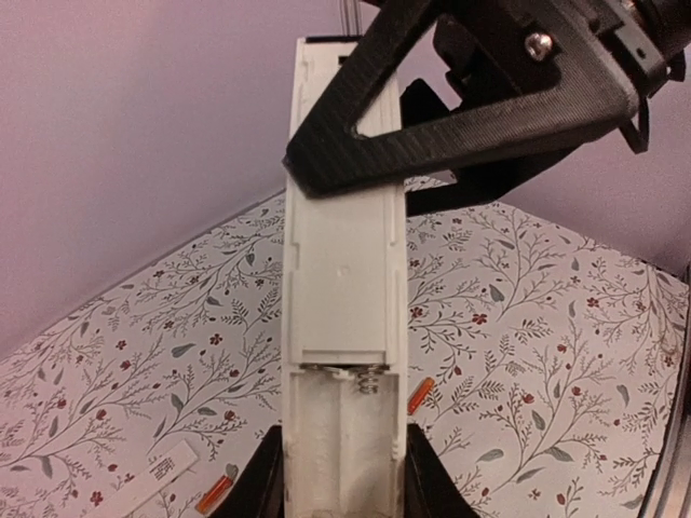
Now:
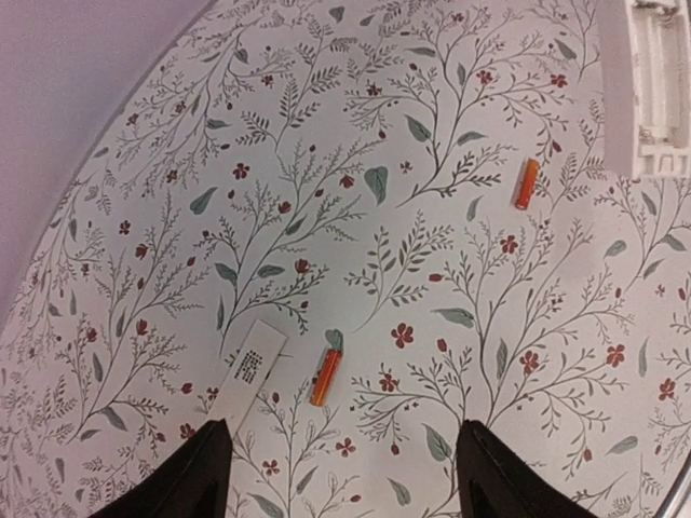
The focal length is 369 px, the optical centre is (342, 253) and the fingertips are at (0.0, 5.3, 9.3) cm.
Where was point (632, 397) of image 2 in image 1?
out of view
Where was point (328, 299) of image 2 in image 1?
[238, 443]
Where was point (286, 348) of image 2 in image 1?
[195, 466]
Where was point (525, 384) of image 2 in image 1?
out of view
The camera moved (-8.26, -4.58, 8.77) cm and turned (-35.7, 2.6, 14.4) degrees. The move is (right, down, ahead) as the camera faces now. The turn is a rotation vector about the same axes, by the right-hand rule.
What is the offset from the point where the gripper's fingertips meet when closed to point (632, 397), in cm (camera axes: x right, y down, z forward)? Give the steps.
Same point in image 1: out of view, so can't triangulate
Depth ~ 20.7 cm
Right of the camera ~ 22.2 cm
Down from the camera ~ 11.0 cm
Offset = (right, down, depth) - fingertips = (22.2, 11.0, 20.7) - (0.0, 5.3, 9.3) = (22.2, 5.7, 11.4) cm
Is that point where the fingertips would close? no
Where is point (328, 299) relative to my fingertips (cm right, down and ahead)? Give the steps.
Same point in image 1: (238, 443)
Lens distortion: too large to triangulate
Depth ~ 27.5 cm
Right of the camera = (x - centre x) * depth / focal length = (328 - 342) * 27.5 / 369 = -1.0 cm
Down from the camera = (y - centre y) * depth / focal length = (299 - 253) * 27.5 / 369 = 3.4 cm
Offset = (right, down, depth) - fingertips = (-1.0, 3.4, 27.5) - (0.0, 5.3, 9.3) = (-1.0, -1.9, 18.2) cm
Is that point where the fingertips would close? no
